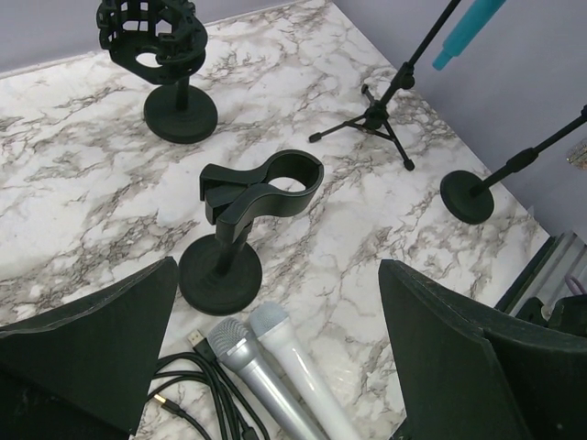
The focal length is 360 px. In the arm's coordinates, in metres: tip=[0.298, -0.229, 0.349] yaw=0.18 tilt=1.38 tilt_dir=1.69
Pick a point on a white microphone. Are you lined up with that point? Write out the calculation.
White microphone: at (270, 321)
Spot straight below the gripper: (211, 363)
Offset right in the picture ≈ 0.061 m
Offset up in the picture ≈ 0.046 m
Picture right, in the arm's axes = (cos(yaw), sin(yaw)) = (cos(0.18), sin(0.18)) = (0.984, 0.179)
Picture up, in the arm's axes = (-sin(yaw), cos(yaw)) = (-0.179, 0.984)
Move = offset right * picture right + offset up * picture up = 0.061 * (0.984, 0.179) + 0.046 * (-0.179, 0.984) = (0.052, 0.056) m
Goal = tip + move = (0.298, -0.229) + (0.052, 0.056) = (0.350, -0.173) m
Length of the move = sqrt(0.052^2 + 0.056^2) = 0.076 m
Lined up (within 0.02 m)? 0.076 >= 0.02, so no
